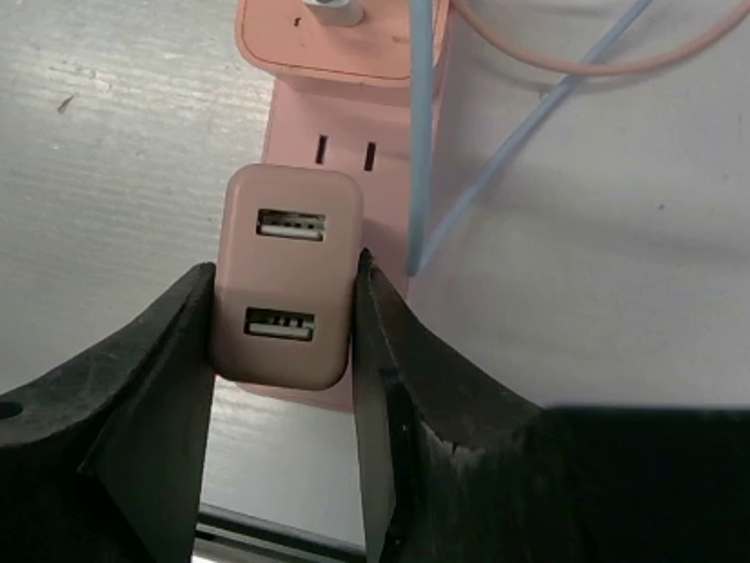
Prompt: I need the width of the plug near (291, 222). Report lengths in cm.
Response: 2.5 cm

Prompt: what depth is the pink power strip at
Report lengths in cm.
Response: 18.5 cm

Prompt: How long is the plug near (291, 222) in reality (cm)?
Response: 3.9 cm

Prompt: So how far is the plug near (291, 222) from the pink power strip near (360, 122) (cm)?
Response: 6.1 cm

